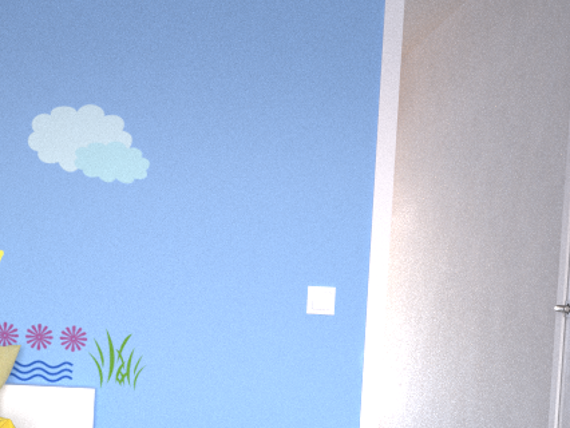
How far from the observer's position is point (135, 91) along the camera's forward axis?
3.39 metres

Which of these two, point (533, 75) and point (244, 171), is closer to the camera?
point (244, 171)

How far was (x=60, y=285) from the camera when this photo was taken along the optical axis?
3.34m

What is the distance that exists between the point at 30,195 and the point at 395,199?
18.9 ft

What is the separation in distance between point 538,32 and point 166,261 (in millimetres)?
2883

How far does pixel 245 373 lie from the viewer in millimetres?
3379

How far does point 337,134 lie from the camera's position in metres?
3.44

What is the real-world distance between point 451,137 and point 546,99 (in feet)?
5.92

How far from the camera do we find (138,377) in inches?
132

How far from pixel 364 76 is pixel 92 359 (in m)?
1.12

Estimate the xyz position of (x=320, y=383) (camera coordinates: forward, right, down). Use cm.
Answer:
(340, 10, 49)

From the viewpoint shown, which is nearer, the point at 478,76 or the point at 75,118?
the point at 75,118

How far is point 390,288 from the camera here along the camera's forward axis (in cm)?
885

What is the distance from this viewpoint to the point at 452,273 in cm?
693

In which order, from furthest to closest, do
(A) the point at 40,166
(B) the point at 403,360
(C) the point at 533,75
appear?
(B) the point at 403,360 → (C) the point at 533,75 → (A) the point at 40,166

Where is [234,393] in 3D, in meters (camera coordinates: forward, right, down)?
(3.37, -0.14, 0.52)

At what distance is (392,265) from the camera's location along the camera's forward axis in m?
8.80

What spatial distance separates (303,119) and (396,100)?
273 mm

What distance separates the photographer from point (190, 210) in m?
3.39

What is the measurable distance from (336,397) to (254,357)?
0.87 feet

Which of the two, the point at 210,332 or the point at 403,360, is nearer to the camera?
the point at 210,332

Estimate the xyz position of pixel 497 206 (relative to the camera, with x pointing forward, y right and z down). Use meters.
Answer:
(6.10, 1.08, -0.03)

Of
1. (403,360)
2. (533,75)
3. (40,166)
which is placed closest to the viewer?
(40,166)
